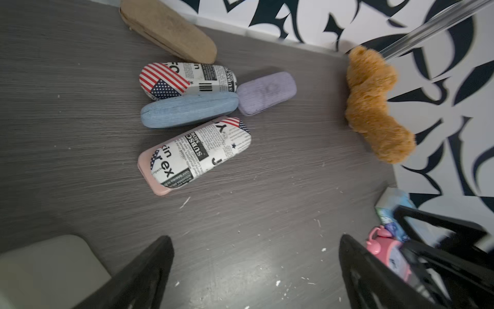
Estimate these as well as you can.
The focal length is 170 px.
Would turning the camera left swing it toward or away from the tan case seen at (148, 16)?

Toward

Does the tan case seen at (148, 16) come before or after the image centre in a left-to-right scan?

Before

